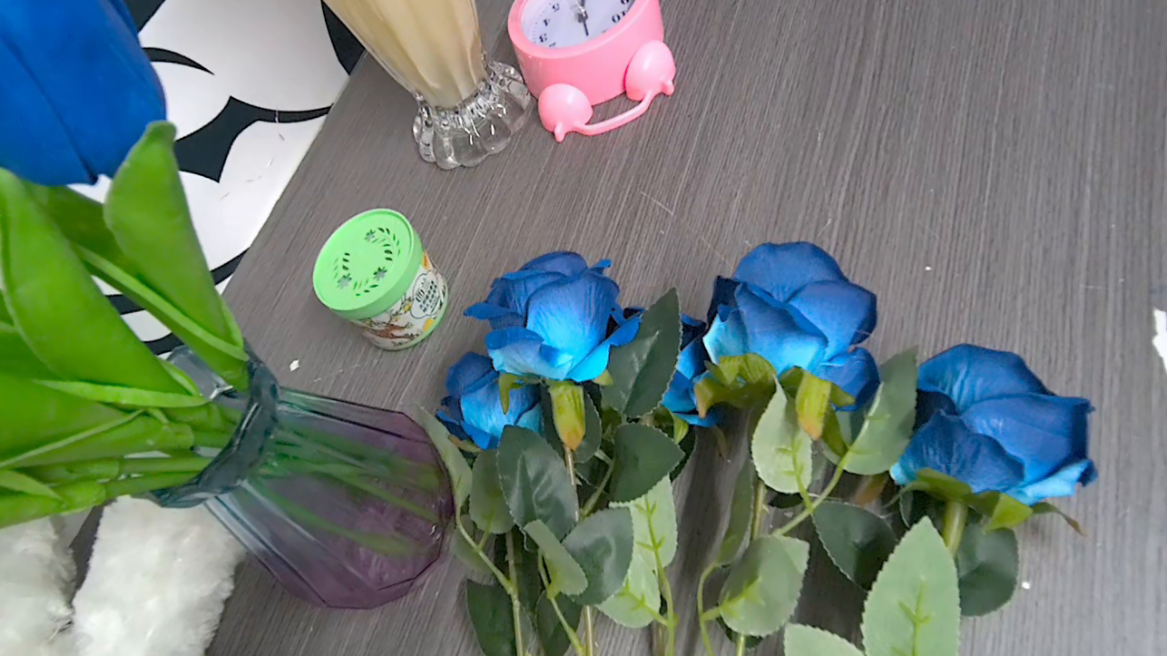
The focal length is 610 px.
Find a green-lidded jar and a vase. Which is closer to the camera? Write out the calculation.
Green-lidded jar: at (377, 280), depth ~ 35.2 cm
Vase: at (323, 484), depth ~ 24.1 cm
Compare the depths: 24.1 < 35.2
Answer: vase
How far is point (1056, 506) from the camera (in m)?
0.245
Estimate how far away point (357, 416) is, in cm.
26.8
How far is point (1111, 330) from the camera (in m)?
0.266
